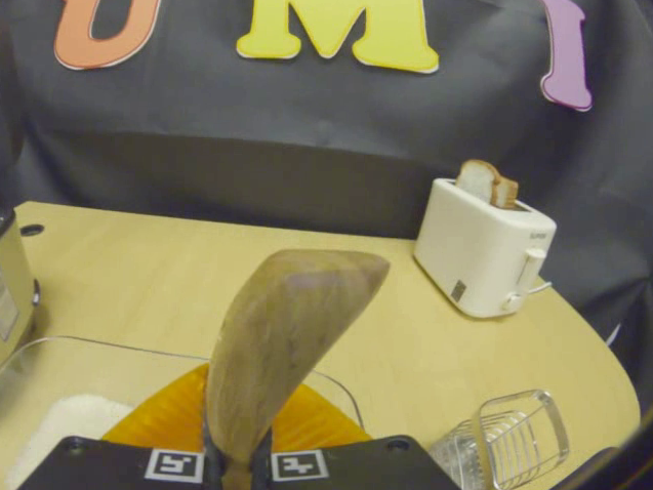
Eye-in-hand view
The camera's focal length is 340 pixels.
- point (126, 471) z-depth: 51 mm
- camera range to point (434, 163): 579 mm
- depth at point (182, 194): 623 mm
